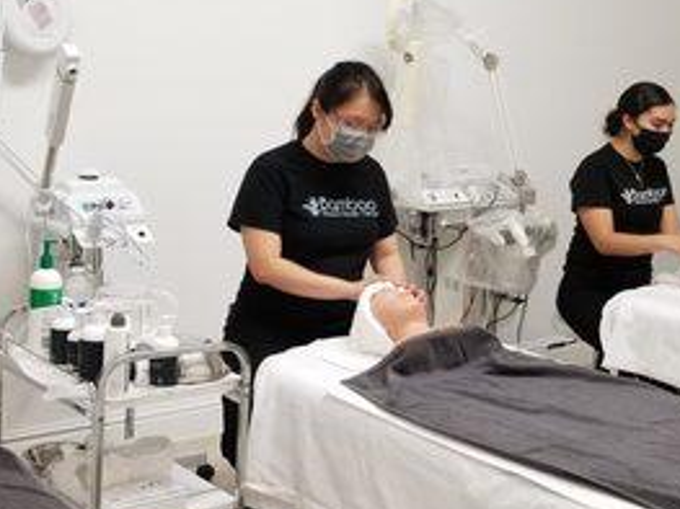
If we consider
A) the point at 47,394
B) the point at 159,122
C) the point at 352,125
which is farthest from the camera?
the point at 159,122

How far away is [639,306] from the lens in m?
3.17

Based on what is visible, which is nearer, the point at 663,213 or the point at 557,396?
the point at 557,396

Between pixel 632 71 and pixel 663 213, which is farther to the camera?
pixel 632 71

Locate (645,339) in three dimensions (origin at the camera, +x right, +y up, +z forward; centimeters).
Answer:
(86, -24, 314)

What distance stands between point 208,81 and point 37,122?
21.8 inches

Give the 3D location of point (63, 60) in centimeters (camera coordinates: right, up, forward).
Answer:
(-65, 45, 254)

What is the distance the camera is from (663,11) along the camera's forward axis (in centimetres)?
470

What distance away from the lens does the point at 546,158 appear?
443 centimetres

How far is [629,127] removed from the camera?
3430mm

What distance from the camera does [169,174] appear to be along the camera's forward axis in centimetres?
331

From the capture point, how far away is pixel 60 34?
9.53ft

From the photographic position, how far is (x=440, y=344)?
2.39 m

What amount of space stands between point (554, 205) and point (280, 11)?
5.24 ft

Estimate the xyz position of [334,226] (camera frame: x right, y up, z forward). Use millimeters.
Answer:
(-13, 69, 2662)

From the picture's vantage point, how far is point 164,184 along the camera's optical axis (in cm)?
331

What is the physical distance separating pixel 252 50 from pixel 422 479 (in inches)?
70.2

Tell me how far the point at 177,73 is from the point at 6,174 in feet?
1.95

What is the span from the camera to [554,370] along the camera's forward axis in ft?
7.87

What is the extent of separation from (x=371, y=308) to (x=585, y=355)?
2416 millimetres

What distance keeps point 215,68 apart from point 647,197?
142 cm

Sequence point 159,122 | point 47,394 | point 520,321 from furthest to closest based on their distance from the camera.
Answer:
point 520,321 > point 159,122 > point 47,394

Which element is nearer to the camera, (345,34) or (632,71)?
(345,34)
